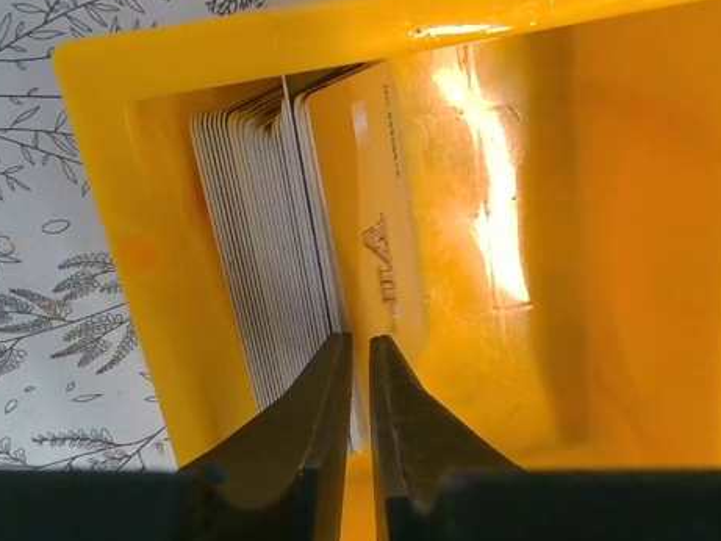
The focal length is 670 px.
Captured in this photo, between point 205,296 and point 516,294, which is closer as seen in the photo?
point 205,296

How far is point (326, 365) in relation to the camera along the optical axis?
0.390 ft

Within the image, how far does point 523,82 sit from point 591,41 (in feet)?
0.073

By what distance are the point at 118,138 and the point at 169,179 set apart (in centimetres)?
1.5

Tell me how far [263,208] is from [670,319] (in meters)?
0.094

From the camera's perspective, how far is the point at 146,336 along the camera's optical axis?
4.76 inches

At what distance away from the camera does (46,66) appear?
0.176 meters

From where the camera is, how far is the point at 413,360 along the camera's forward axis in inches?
7.85

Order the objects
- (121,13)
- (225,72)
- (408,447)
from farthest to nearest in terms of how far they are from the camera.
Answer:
(121,13) → (225,72) → (408,447)

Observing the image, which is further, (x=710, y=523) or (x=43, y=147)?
(x=43, y=147)

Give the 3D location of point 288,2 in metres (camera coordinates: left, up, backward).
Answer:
(0.019, 0.070, -0.174)

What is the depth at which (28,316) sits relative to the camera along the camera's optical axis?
20.2cm

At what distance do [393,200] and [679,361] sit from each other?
0.075 metres

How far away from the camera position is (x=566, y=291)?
0.209 metres

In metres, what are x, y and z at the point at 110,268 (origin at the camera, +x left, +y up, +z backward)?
(0.073, 0.001, -0.198)

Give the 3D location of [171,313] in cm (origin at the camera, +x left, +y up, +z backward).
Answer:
(3.4, -0.8, -12.1)

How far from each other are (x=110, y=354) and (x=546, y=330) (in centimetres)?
13.6

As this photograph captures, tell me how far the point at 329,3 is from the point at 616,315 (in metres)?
0.124

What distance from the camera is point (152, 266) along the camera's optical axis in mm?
116

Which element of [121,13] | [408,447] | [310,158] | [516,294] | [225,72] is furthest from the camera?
[516,294]

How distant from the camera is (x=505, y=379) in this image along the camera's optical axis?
0.219 m

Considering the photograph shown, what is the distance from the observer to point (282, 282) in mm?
145

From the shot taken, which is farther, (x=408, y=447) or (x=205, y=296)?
(x=205, y=296)
